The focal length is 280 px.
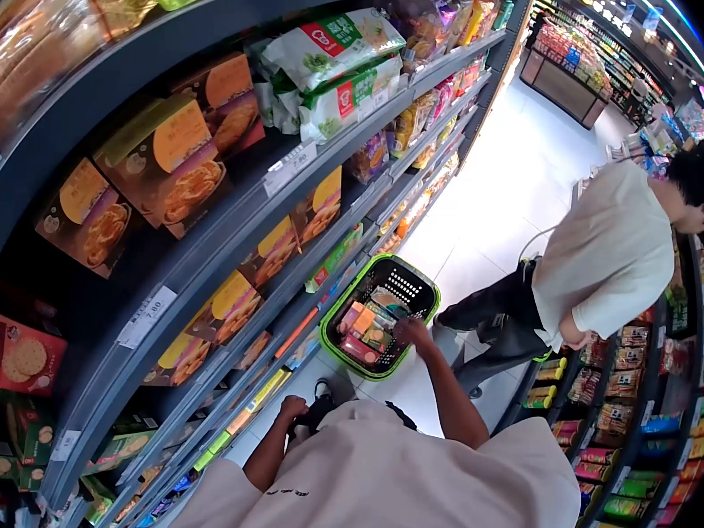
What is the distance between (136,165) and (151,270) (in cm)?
16.8

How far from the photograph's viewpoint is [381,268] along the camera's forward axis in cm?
133.7

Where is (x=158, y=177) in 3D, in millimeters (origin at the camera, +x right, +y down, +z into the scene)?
(-204, -94, 231)

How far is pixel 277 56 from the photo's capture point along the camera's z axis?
0.263 meters

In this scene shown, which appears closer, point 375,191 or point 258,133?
point 258,133

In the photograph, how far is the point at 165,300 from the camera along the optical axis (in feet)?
0.901

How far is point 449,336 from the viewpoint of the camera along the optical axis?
1597 mm

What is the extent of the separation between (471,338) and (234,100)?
1.706 m

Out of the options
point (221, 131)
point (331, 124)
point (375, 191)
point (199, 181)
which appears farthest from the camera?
point (375, 191)

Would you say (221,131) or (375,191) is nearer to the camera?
(221,131)

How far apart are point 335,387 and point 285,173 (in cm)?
135.9

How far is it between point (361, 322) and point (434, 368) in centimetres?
85.1

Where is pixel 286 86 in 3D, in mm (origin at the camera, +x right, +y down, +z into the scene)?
(-91, -260, 336)

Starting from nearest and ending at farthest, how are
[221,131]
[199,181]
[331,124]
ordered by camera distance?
[199,181], [221,131], [331,124]

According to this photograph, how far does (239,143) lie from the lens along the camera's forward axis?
367mm

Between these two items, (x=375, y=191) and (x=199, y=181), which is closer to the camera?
(x=199, y=181)

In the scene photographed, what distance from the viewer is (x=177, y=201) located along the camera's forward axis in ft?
0.918

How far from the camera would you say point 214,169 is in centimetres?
30.1

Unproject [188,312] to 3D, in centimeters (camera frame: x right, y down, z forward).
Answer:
(-20.6, 6.2, 30.3)

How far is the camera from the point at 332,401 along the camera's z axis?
1382 mm

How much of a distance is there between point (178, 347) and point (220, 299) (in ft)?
0.395

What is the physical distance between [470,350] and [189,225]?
1.678 meters

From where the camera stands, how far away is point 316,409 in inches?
50.41
